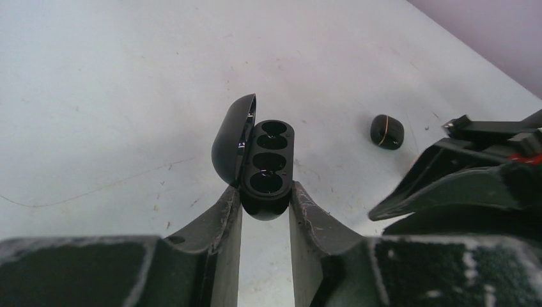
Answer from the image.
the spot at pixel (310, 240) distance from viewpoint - 3 in
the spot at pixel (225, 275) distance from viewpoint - 3 in
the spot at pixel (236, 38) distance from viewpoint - 18 in
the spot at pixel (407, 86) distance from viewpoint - 19 in
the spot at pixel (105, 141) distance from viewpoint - 11 in
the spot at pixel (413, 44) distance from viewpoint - 23 in
